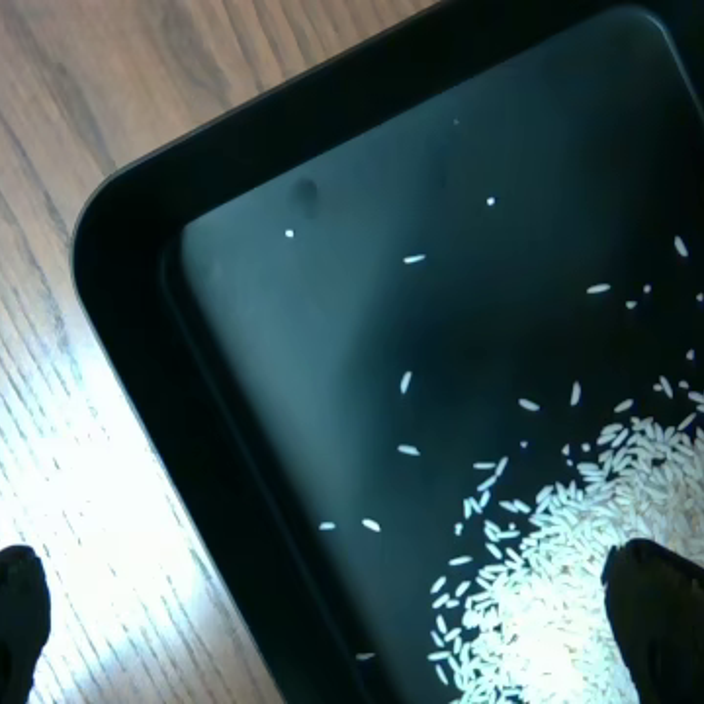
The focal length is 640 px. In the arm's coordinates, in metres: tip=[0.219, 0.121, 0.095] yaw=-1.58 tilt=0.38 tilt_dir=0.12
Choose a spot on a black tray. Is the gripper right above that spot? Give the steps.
Black tray: at (654, 120)
Where the gripper would land: (335, 437)
Gap right in the picture: about 0.090 m
Gap up in the picture: about 0.096 m
Picture right, in the arm's axes = (cos(yaw), sin(yaw)) = (cos(-1.58), sin(-1.58)) = (-0.009, -1.000)
Picture up, in the arm's axes = (-sin(yaw), cos(yaw)) = (1.000, -0.009)
Move = gap right * picture right + gap up * picture up = 0.090 * (-0.009, -1.000) + 0.096 * (1.000, -0.009) = (0.095, -0.091) m
New position = tip + move = (0.219, 0.121) + (0.095, -0.091) = (0.314, 0.030) m
Distance to move = sqrt(0.095^2 + (-0.091)^2) = 0.132 m
Lined up (within 0.02 m)? 0.132 >= 0.02, so no
